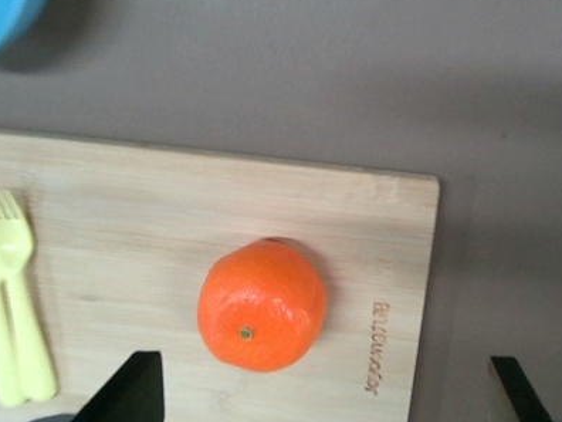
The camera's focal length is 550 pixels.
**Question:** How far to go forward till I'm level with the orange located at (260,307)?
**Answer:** approximately 13.8 centimeters

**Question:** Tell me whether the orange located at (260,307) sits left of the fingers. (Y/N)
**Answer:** Y

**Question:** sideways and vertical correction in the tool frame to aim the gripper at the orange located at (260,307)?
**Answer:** left by 4.5 centimeters / down by 2.1 centimeters

